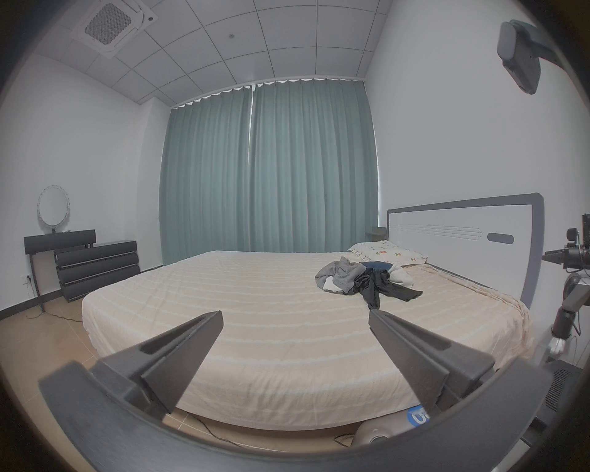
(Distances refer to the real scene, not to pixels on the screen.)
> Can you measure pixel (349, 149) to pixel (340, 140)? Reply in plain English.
Straight-line distance, pixel (349, 149) to pixel (340, 140): 0.16 m.
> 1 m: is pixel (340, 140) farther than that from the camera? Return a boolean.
true
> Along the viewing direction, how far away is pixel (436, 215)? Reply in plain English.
Measured from the camera, pixel (436, 215) is 0.86 m away.
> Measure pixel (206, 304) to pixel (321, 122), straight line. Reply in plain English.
A string stretched from pixel (206, 304) to pixel (321, 122) would measure 2.32 m.
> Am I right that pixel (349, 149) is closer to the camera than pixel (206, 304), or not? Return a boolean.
false
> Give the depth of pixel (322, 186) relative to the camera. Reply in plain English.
Measured from the camera, pixel (322, 186) is 1.92 m away.
